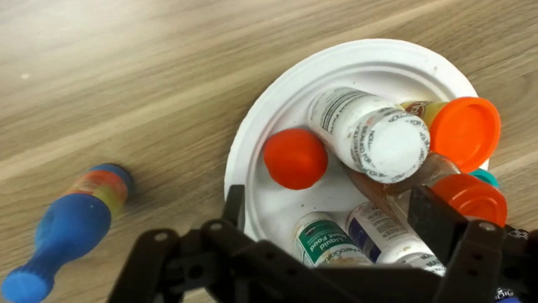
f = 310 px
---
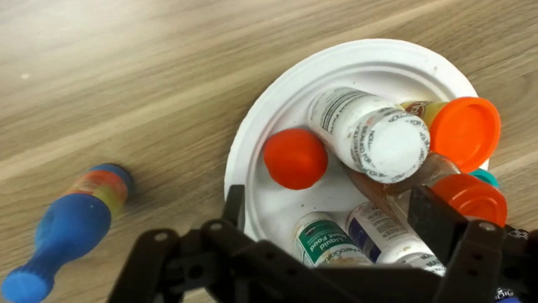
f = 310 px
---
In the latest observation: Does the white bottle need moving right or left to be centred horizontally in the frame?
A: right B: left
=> B
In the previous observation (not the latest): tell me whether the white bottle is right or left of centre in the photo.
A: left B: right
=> B
